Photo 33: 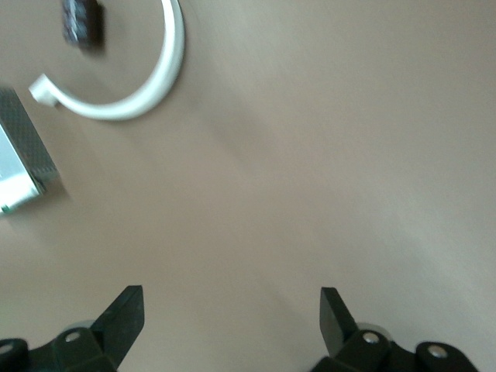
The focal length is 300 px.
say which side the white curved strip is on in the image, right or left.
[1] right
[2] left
[2]

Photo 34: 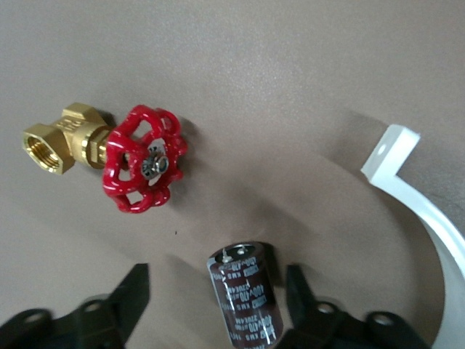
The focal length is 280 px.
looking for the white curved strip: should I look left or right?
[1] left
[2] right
[2]

